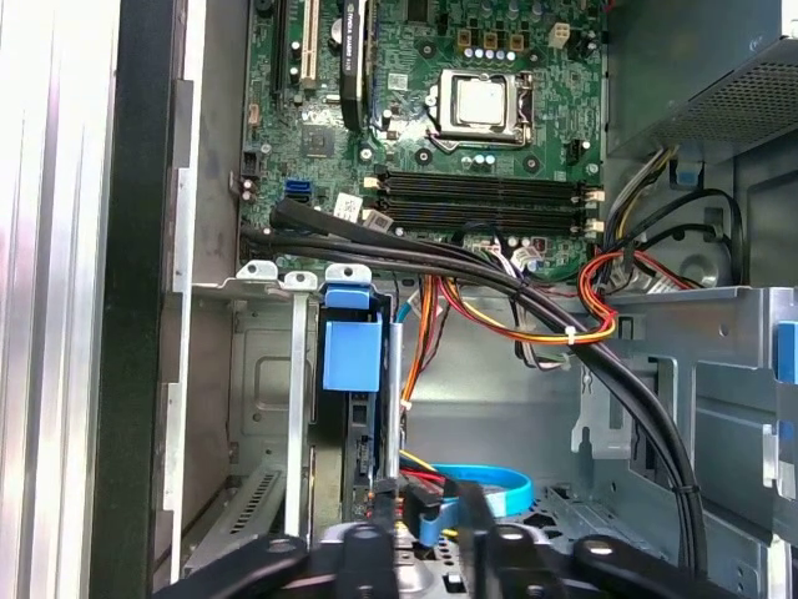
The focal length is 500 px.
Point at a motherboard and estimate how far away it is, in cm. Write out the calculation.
Location: (437, 119)
Edges: (244, 129), (601, 137)
Apparent span = √((601 − 244)² + (137 − 129)²) = 357 px
Physical span ≈ 24.5 cm
Depth = focal length × physical span ÷ apparent span = 500 × 24.5 ÷ 357 = 34.3 cm
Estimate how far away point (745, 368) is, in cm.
20.7
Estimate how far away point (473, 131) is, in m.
0.332
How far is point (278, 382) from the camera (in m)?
0.336
